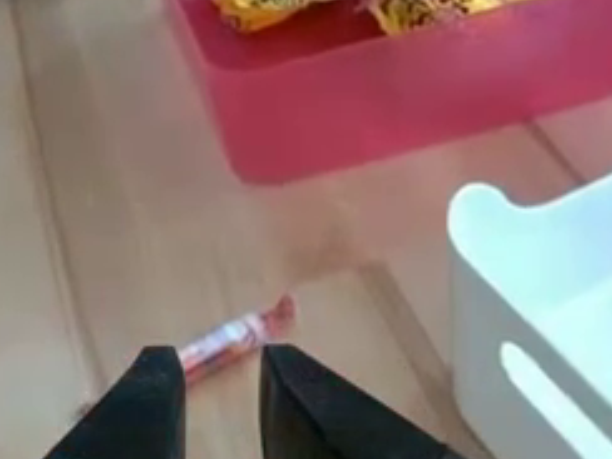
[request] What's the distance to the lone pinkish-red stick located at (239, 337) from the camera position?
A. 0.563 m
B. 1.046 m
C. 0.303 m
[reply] C.
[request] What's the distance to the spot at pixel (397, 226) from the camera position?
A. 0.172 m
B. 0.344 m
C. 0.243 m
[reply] B.
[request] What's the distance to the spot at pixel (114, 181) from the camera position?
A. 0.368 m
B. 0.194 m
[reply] A.
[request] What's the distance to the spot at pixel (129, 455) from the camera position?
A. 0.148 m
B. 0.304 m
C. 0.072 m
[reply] C.
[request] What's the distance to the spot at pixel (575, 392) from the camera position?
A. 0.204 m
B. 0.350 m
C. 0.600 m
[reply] A.
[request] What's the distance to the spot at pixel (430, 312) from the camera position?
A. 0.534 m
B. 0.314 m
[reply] B.
